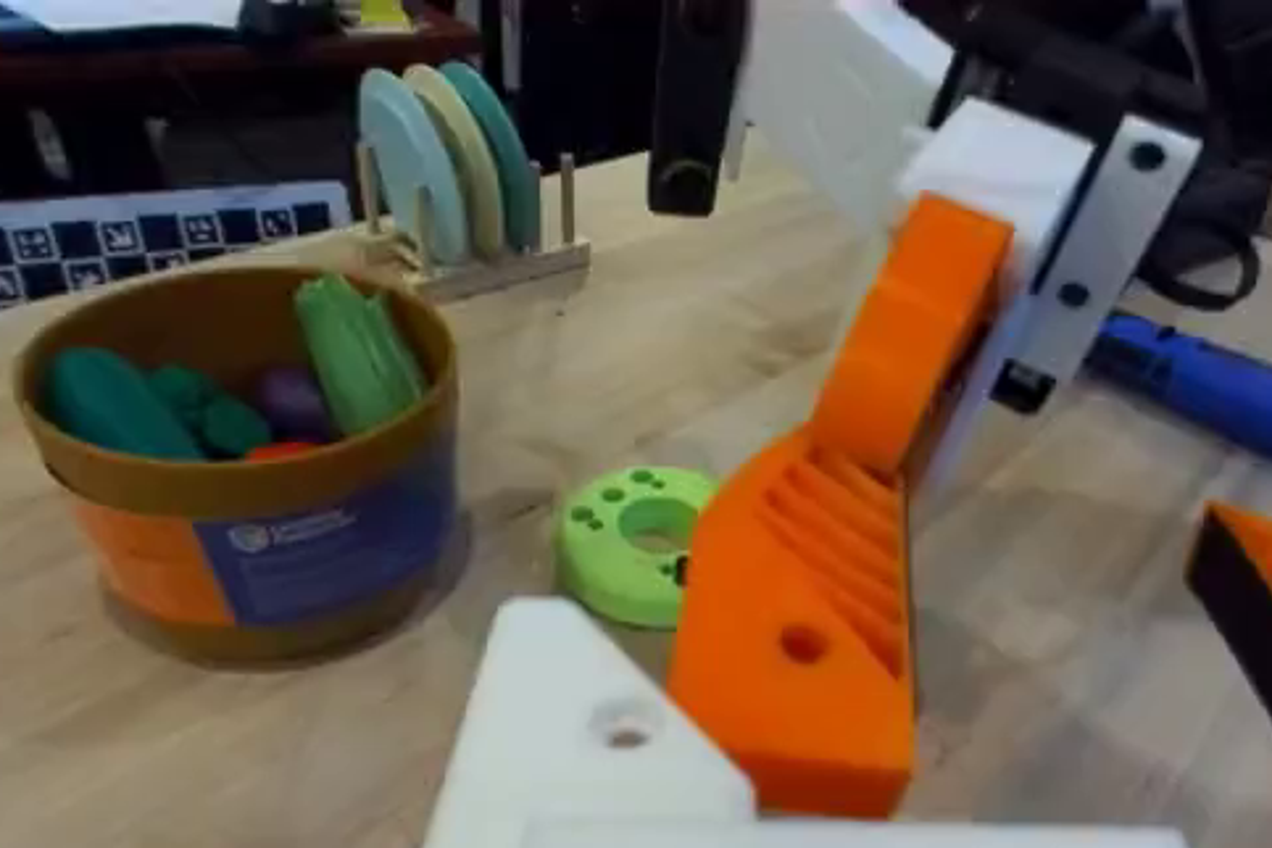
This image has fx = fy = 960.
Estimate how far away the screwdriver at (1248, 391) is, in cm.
52.7
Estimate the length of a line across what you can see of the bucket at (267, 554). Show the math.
Real span ≈ 15.5 cm
Edges: (235, 269), (235, 662)
Span in the image = 662 − 269 = 393 px
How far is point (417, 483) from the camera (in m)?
0.333
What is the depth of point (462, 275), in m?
0.585
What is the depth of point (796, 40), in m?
0.293
